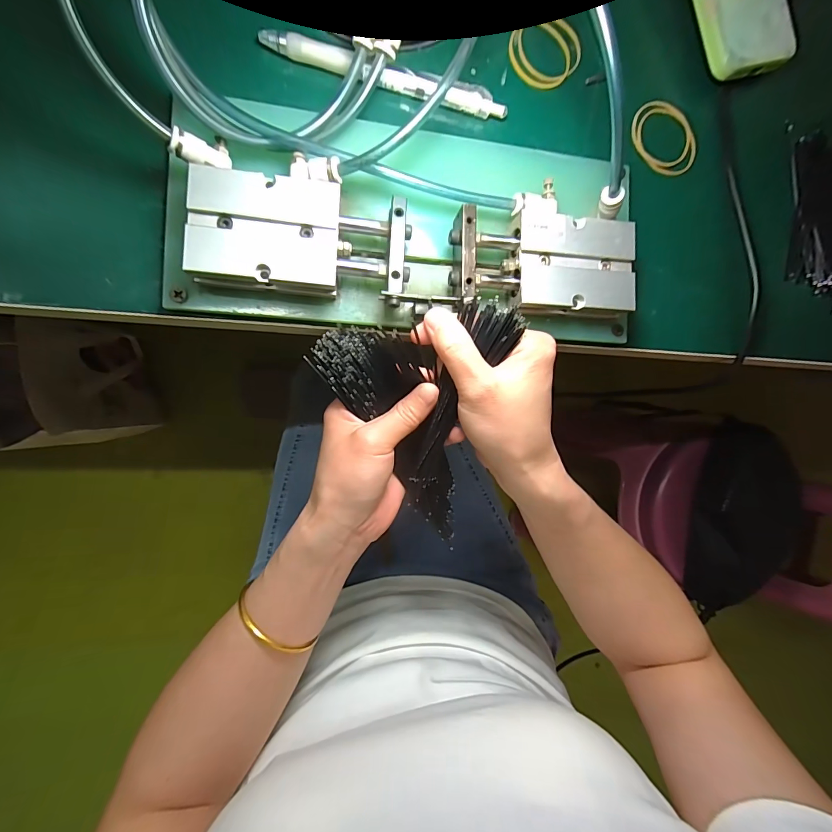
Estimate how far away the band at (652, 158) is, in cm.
26.7
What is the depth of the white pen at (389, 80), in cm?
23.0
